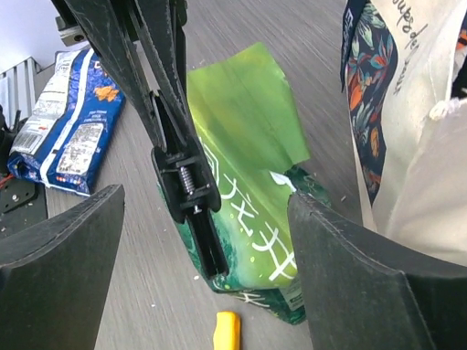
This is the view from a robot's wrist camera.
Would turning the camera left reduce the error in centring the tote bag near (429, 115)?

no

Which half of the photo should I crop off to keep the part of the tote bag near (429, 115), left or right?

left

